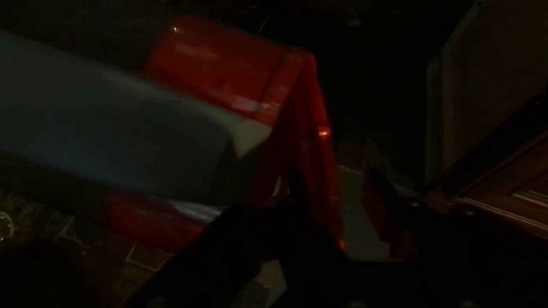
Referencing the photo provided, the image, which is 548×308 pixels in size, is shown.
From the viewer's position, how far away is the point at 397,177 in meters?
0.563

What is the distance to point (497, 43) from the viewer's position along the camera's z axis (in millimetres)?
515

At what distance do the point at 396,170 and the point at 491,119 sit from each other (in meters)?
0.168

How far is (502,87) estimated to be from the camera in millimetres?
459

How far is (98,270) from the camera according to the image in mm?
405

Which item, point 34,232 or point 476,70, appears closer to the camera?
point 34,232

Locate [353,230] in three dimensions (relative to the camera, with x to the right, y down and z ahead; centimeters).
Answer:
(12.3, 12.0, 49.8)

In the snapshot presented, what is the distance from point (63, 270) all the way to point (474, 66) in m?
0.717

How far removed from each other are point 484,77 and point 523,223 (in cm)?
24.1

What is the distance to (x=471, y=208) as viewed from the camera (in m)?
0.120

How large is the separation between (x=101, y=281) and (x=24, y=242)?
9.8cm

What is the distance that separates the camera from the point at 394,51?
75.1 cm

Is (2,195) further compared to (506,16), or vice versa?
(506,16)

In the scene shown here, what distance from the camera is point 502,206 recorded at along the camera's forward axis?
1.566ft

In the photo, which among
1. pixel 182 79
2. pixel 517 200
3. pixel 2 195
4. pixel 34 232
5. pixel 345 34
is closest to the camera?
pixel 182 79

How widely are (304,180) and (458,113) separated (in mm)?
521

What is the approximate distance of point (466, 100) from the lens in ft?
1.801

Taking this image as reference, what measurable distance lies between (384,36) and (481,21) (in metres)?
0.193

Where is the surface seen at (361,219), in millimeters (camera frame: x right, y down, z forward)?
(138, 104, 509)

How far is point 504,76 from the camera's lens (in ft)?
1.522

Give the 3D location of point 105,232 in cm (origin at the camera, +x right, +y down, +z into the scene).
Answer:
(-23.4, 10.5, 43.1)

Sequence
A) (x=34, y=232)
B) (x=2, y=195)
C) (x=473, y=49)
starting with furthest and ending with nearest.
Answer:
(x=473, y=49) > (x=34, y=232) > (x=2, y=195)
